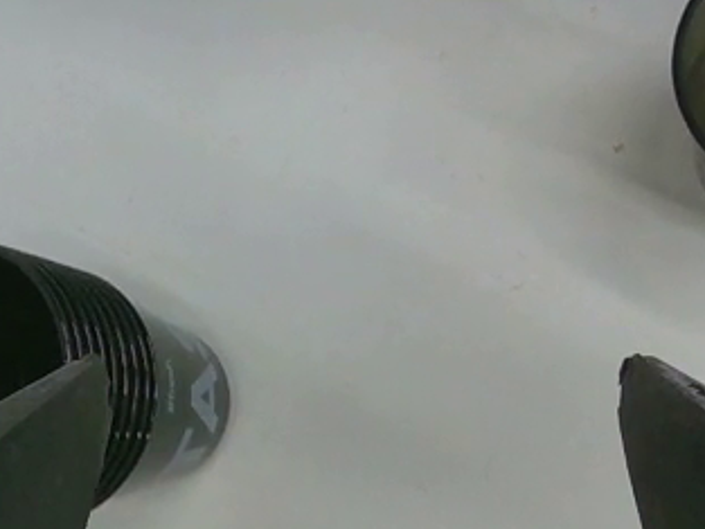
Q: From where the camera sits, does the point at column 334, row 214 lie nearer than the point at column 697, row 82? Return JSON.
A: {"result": false}
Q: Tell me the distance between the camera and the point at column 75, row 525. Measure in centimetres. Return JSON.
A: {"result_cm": 13.5}
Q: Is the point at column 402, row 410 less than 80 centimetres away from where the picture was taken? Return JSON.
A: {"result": true}
